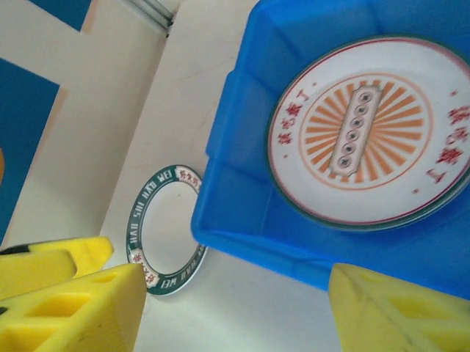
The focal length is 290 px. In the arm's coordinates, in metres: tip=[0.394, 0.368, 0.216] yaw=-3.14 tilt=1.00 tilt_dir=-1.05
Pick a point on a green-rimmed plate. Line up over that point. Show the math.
Green-rimmed plate: at (168, 229)
Spot straight below the gripper: (378, 282)
Error right in the picture ≈ -0.272 m
Error up in the picture ≈ 0.071 m
Picture right, in the arm's axes = (cos(yaw), sin(yaw)) = (cos(-3.14), sin(-3.14)) = (-1.000, -0.002)
Picture up, in the arm's axes = (-sin(yaw), cos(yaw)) = (0.002, -1.000)
Move = error right × picture right + error up × picture up = -0.272 × (-1.000, -0.002) + 0.071 × (0.002, -1.000) = (0.272, -0.070) m
Goal = tip + move = (0.394, 0.368) + (0.272, -0.070) = (0.666, 0.298) m
Length of the move = √(0.272² + (-0.070)²) = 0.281 m
Already lined up (within 0.02 m)? 0.281 ≥ 0.02, so no
